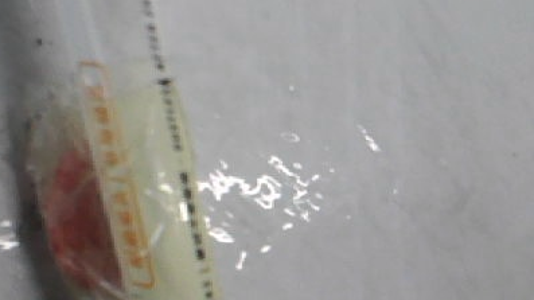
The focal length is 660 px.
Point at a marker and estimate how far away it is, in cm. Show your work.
Pixel: (136, 135)
Endpoints: (113, 244), (205, 224)
Apparent span = √((205 - 113)² + (244 - 224)²) = 94 px
True span ≈ 1.4 cm
Depth = focal length × true span / apparent span = 660 × 1.4 / 94 = 9.8 cm
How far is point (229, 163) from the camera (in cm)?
14.5
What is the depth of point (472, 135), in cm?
20.7
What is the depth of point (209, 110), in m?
0.141
